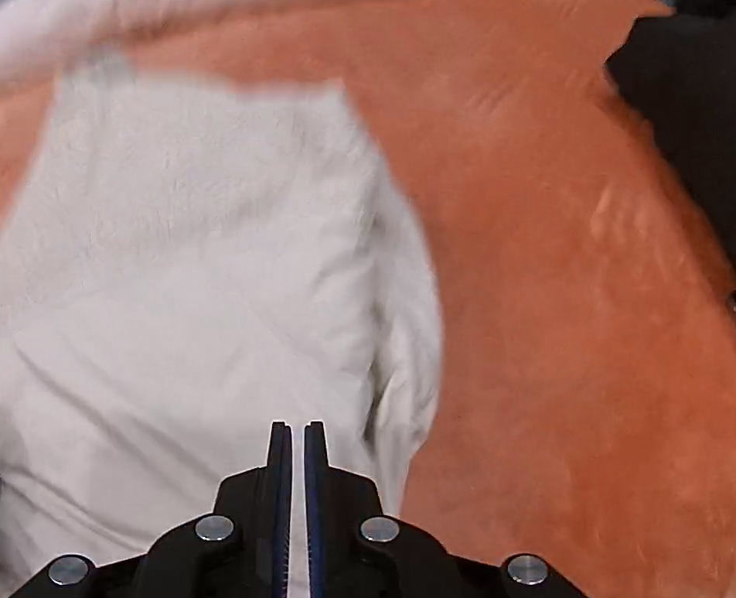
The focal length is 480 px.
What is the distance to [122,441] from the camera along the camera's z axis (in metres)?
0.155

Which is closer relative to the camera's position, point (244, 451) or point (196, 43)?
point (244, 451)

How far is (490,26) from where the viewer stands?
63.2 cm

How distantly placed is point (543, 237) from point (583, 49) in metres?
0.436

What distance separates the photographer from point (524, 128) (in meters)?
0.440

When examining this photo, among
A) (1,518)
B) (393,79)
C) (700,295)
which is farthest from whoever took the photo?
(393,79)

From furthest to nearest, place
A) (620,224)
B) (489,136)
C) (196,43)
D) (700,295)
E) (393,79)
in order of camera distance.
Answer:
(196,43) → (393,79) → (489,136) → (620,224) → (700,295)

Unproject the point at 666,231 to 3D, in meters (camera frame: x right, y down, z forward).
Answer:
(0.250, -0.056, 0.333)

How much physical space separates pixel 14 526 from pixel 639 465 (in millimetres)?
323

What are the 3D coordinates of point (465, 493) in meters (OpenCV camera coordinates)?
(0.054, 0.100, 0.229)

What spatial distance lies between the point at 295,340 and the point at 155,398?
58mm

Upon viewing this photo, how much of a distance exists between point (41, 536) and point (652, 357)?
1.156ft

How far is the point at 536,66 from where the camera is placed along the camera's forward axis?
534 millimetres

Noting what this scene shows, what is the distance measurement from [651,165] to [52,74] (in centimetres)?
113.7

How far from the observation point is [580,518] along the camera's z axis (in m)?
0.211

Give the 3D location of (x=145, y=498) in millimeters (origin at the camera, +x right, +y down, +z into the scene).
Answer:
(-80, 74, 149)

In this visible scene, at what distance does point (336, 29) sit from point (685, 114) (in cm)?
53.6

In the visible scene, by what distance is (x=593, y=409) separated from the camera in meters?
0.249

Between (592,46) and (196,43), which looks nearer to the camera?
(592,46)

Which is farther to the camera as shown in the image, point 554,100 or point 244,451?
point 554,100

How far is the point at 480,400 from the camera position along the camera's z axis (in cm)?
26.3

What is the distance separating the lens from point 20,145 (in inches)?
23.11

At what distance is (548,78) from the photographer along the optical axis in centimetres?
51.2
